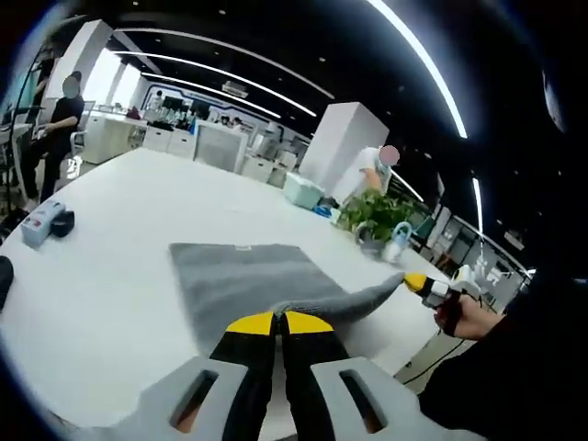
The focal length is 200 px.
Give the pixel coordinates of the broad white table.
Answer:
(111, 239)

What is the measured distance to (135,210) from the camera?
342 millimetres

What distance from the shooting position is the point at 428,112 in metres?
2.187

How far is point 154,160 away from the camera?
2.365 feet

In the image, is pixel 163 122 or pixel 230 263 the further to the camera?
pixel 163 122

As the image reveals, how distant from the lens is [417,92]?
1.921 metres

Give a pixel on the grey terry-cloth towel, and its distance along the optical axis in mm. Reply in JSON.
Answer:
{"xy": [240, 276], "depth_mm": 326}

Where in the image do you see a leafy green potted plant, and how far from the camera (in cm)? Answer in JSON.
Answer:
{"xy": [381, 211], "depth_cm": 83.5}

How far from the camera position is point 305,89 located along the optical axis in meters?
3.745

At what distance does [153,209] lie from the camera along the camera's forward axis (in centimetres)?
38.7

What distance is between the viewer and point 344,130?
10.599ft

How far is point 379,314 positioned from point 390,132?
454.5 centimetres

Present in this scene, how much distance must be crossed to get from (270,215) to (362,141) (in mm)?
3463

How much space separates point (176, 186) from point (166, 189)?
0.178 feet

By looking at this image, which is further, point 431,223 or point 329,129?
point 329,129

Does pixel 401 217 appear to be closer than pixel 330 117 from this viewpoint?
Yes

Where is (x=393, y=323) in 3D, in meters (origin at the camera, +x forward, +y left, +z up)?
(0.376, -0.261, -0.242)

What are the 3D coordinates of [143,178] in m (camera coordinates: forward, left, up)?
(0.505, 0.468, 0.149)

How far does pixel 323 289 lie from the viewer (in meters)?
0.402

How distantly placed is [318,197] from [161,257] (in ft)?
2.992

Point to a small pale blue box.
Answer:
[41, 223]
